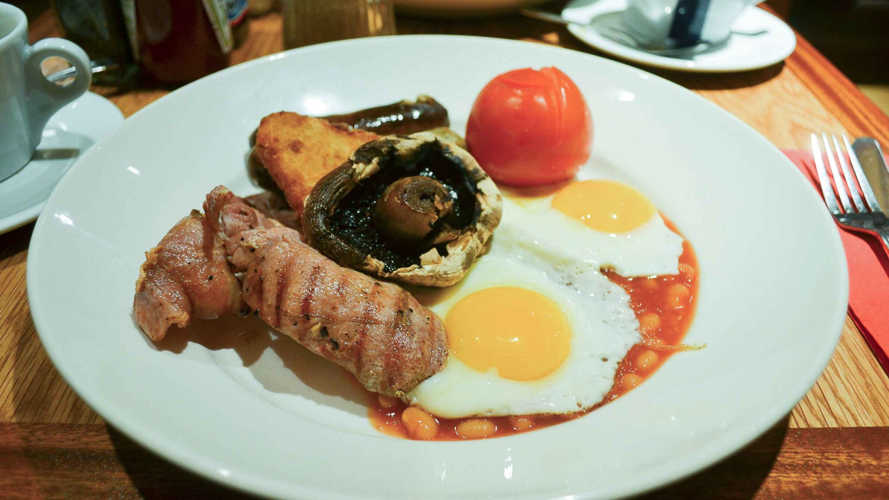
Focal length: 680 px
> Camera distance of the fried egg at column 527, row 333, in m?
0.226 metres.
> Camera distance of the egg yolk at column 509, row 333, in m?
0.225 metres.
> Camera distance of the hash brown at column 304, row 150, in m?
0.266 metres.
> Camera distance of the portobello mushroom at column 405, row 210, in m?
0.227 metres.
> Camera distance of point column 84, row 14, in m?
0.322 metres.
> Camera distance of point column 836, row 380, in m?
0.212 metres.
